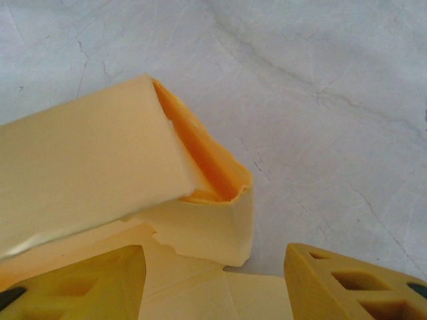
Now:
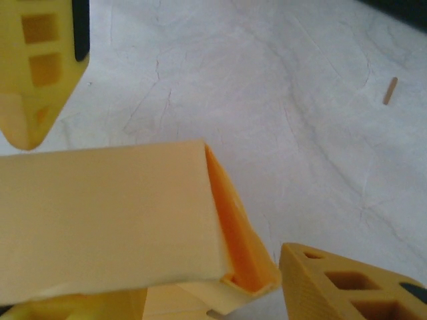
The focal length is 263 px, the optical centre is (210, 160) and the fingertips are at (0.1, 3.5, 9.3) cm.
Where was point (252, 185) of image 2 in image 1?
[213, 114]
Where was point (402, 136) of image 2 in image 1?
[330, 19]
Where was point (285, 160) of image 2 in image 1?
[234, 81]
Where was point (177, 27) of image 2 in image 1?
[85, 1]
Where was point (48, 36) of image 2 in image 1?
out of view
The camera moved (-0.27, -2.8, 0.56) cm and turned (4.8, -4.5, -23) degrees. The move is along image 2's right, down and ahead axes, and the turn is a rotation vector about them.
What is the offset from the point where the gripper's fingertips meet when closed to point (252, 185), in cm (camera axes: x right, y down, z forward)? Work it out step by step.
In image 1: (213, 114)
Lens distortion: small
With the camera's turn undone = (213, 114) rotated by (-4.8, 4.5, 23) degrees = (246, 145)
Shift in y = 145 - 185 = -40 px
Pixels from centre = 145 - 160 = -15 px
Depth = (focal length * move down - pixels from centre * move ahead) / shift = (263 * (-2.8) - (-15) * 0.56) / (-40) = (-736.4 - (-8.4)) / (-40) = -728 / (-40) = 18.2 cm
Right of the camera = (x - centre x) * depth / focal length = (252 - 210) * 18.2 / 263 = 2.9 cm
Down from the camera = (y - centre y) * depth / focal length = (185 - 160) * 18.2 / 263 = 1.7 cm
From the fingertips = (right, down, depth) - fingertips = (2.9, 1.7, 18.2) - (0.1, 3.5, 9.3) = (2.8, -1.8, 8.9) cm
Between the fingers? no
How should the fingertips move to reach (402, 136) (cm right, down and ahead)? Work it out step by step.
In image 1: (330, 19)
Lens distortion: small
With the camera's turn undone = (330, 19) rotated by (-4.8, 4.5, 23) degrees = (394, 102)
Shift in y = 102 - 136 = -34 px
Pixels from centre = 102 - 160 = -58 px
Depth = (focal length * move down - pixels from centre * move ahead) / shift = (263 * (-2.8) - (-58) * 0.56) / (-34) = (-736.4 - (-32.48)) / (-34) = -703.92 / (-34) = 20.7 cm
Right of the camera ~ 15.3 cm
Down from the camera ~ -2.0 cm
From the fingertips = (right, down, depth) - fingertips = (15.3, -2.0, 20.7) - (0.1, 3.5, 9.3) = (15.2, -5.5, 11.4) cm
Between the fingers? no
